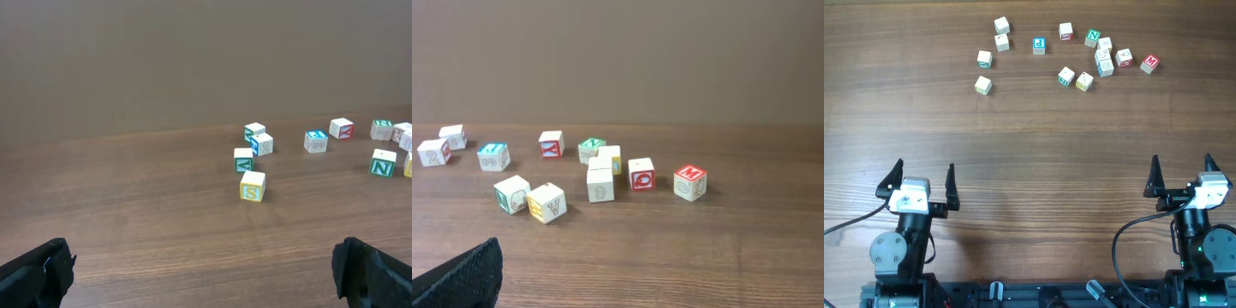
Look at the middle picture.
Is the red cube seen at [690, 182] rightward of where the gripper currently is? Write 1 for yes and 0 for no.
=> 1
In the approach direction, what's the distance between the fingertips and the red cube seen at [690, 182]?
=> 28.2 centimetres
